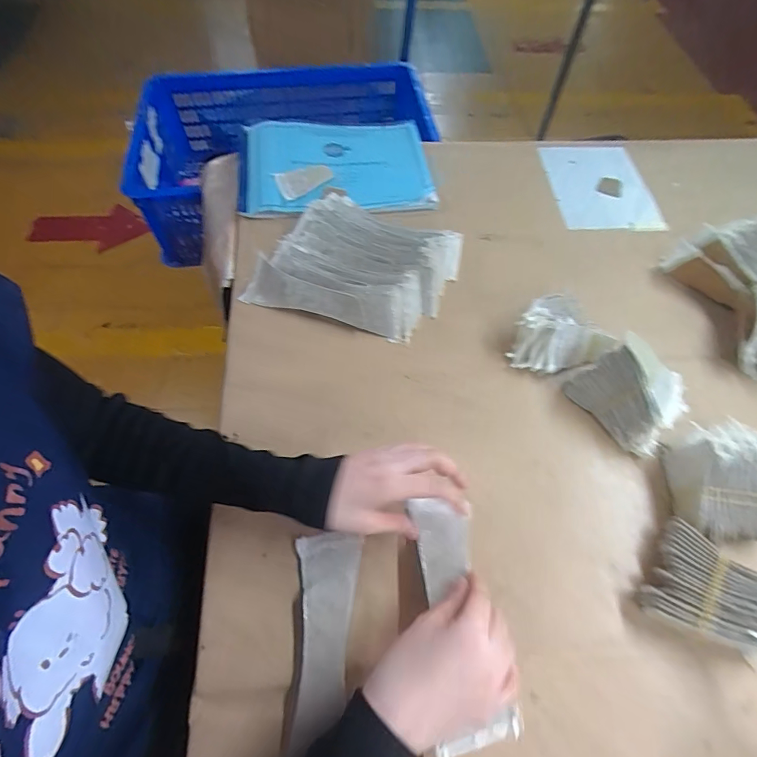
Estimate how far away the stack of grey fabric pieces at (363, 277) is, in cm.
57.5
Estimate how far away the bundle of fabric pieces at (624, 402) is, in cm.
47.0
